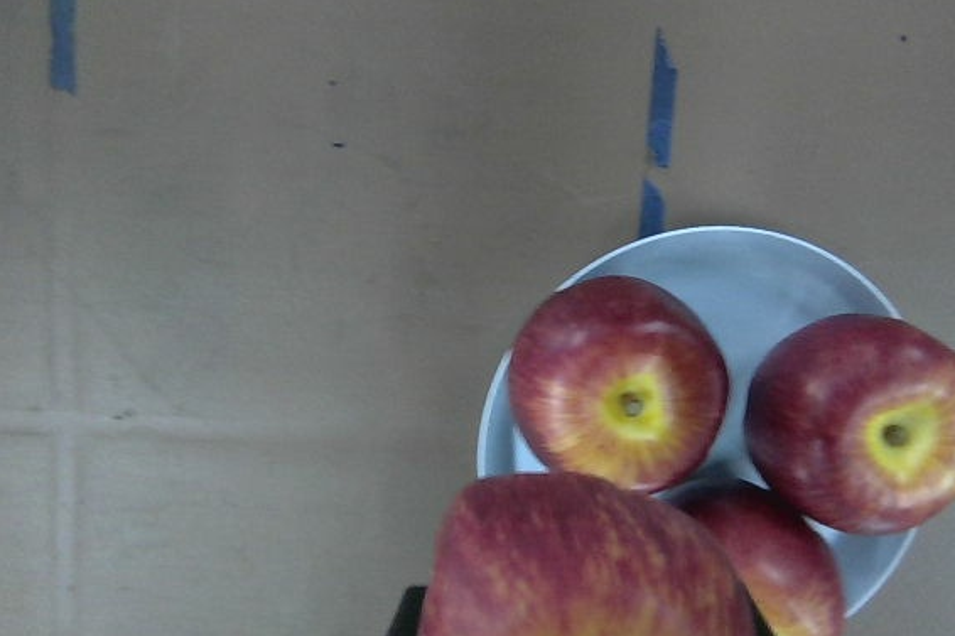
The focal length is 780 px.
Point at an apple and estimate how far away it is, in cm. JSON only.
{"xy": [586, 616], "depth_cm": 11.0}
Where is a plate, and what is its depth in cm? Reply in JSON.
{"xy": [755, 282], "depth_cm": 31.4}
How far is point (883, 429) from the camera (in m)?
0.259
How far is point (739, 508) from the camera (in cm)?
27.7
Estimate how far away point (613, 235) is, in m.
0.318
